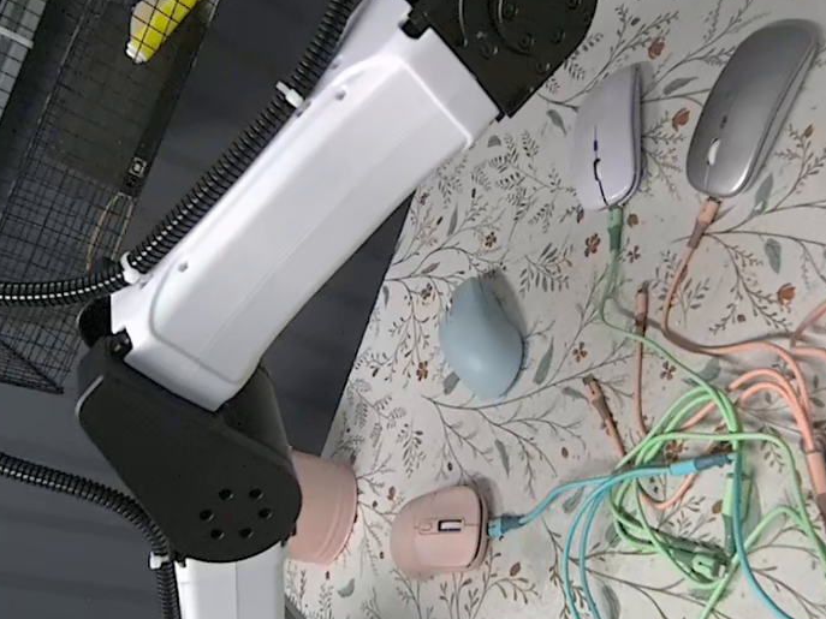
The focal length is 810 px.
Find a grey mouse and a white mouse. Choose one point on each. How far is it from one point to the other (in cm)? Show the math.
Grey mouse: pixel (750, 96), depth ~ 50.4 cm
White mouse: pixel (605, 131), depth ~ 60.4 cm
Offset in the image plane ~ 7.9 cm
Depth offset = 60.4 - 50.4 = 10.0 cm
Straight-line distance = sqrt(offset in the image plane**2 + depth offset**2) = sqrt(7.9**2 + 10.0**2) = 12.7 cm
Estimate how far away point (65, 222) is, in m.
0.700
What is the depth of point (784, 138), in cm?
50.5
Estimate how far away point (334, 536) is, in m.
0.737
